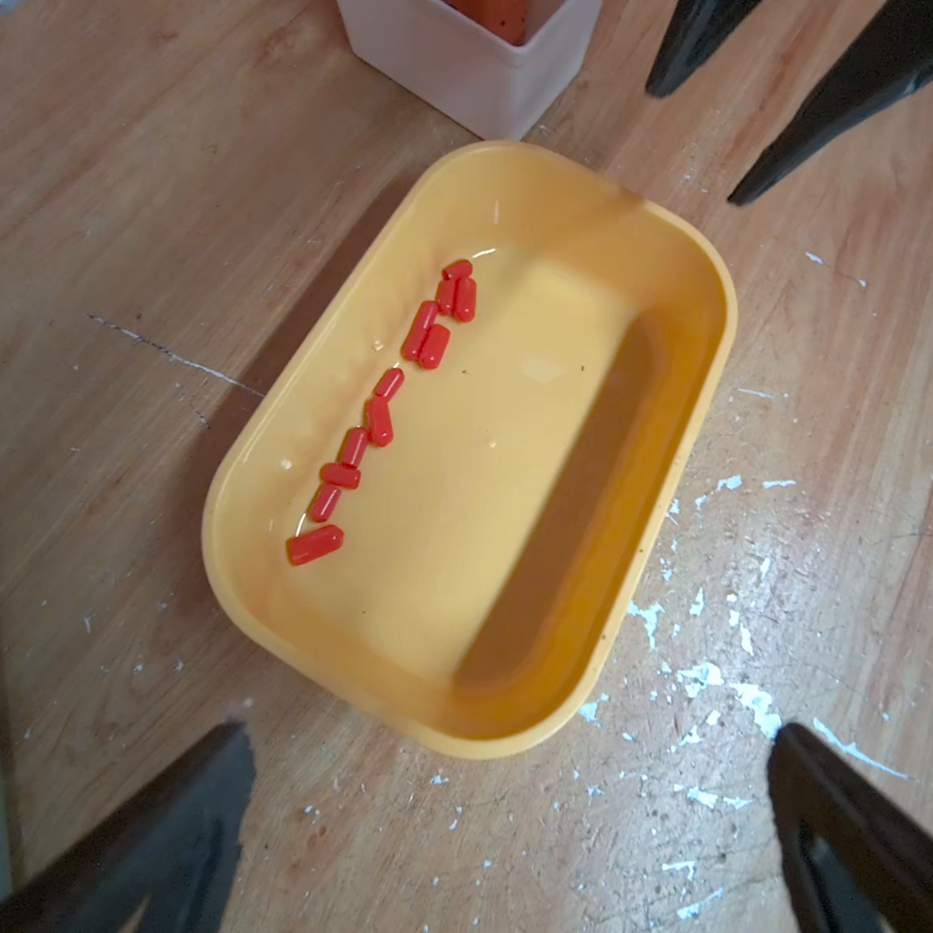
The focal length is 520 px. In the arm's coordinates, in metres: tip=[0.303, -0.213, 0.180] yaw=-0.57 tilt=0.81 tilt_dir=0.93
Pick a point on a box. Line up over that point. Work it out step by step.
Box: at (515, 499)
Going straight down, the gripper lands at: (475, 686)
Gap right in the image ≈ 0.020 m
Gap up in the image ≈ 0.086 m
Image right, in the arm's axes = (cos(yaw), sin(yaw)) = (cos(-0.57), sin(-0.57)) = (0.842, -0.540)
Image up, in the arm's axes = (-sin(yaw), cos(yaw)) = (0.540, 0.842)
Move = gap right · image right + gap up · image up = 0.020 · (0.842, -0.540) + 0.086 · (0.540, 0.842) = (0.063, 0.062) m
New position = tip + move = (0.303, -0.213) + (0.063, 0.062) = (0.366, -0.151) m
Length of the move = √(0.063² + 0.062²) = 0.088 m
Lined up before the move (within 0.02 m)? 0.088 ≥ 0.02, so no
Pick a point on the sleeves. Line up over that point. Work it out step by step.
Sleeves: at (379, 421)
Going straight down, the gripper lands at: (475, 686)
Gap right in the image ≈ -0.054 m
Gap up in the image ≈ 0.122 m
Image right, in the arm's axes = (cos(yaw), sin(yaw)) = (cos(-0.57), sin(-0.57)) = (0.842, -0.540)
Image up, in the arm's axes = (-sin(yaw), cos(yaw)) = (0.540, 0.842)
Move = gap right · image right + gap up · image up = -0.054 · (0.842, -0.540) + 0.122 · (0.540, 0.842) = (0.020, 0.132) m
New position = tip + move = (0.303, -0.213) + (0.020, 0.132) = (0.323, -0.081) m
Length of the move = √(0.020² + 0.132²) = 0.134 m
Lined up before the move (within 0.02 m)? 0.134 ≥ 0.02, so no
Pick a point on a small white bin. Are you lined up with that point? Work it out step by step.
Small white bin: at (476, 64)
Going straight down, the gripper lands at: (475, 686)
Gap right in the image ≈ -0.006 m
Gap up in the image ≈ 0.308 m
Image right, in the arm's axes = (cos(yaw), sin(yaw)) = (cos(-0.57), sin(-0.57)) = (0.842, -0.540)
Image up, in the arm's axes = (-sin(yaw), cos(yaw)) = (0.540, 0.842)
Move = gap right · image right + gap up · image up = -0.006 · (0.842, -0.540) + 0.308 · (0.540, 0.842) = (0.161, 0.263) m
New position = tip + move = (0.303, -0.213) + (0.161, 0.263) = (0.464, 0.050) m
Length of the move = √(0.161² + 0.263²) = 0.308 m
Lined up (within 0.02 m)? 0.308 ≥ 0.02, so no
